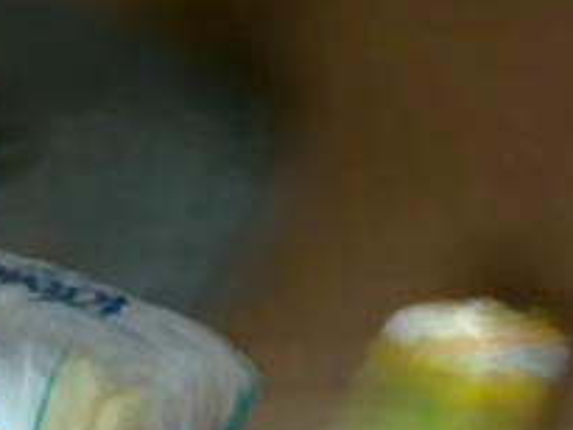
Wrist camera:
- What's the distance from my viewpoint to the surface at (389,115) in centimetres?
- 52.8 centimeters.
- Report the depth value at the surface at (278,174). Use centimetres.
- 58.5 centimeters.
- Which is the more faraway one, the surface at (286,129) or the surface at (367,266)?
- The surface at (286,129).
- camera to the surface at (524,428) distance pls
Use centimetres.
- 41.8 centimeters.
- Does the camera see the surface at (283,101) from a shorter distance than the surface at (451,277)?
- No.
- The surface at (278,174) is how far from the surface at (367,266) in centimetres?
- 10.2 centimeters.
- How far would I have to move to get from the surface at (451,277) to the surface at (524,428) in a straight line in centimetres?
- 8.1 centimeters.
